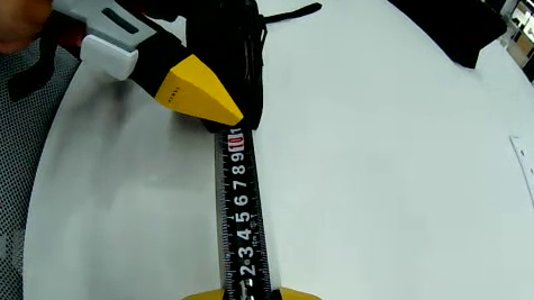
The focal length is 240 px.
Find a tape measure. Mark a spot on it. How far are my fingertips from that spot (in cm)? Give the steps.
Where the fingertips would meet: pixel (258, 279), depth: about 12.5 cm
Tape measure: pixel (245, 265), depth: about 10.7 cm
Forward = object depth - fingertip depth = 10.7 - 12.5 = -1.8 cm
Right of the fingertips: about -0.7 cm
Down from the fingertips: about -1.7 cm
Distance = sqrt(forward^2 + right^2 + down^2) = sqrt((-1.8)^2 + (-0.7)^2 + (-1.7)^2) = 2.6 cm
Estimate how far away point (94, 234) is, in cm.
14.0
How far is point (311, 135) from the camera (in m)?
0.172
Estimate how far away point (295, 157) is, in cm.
16.4
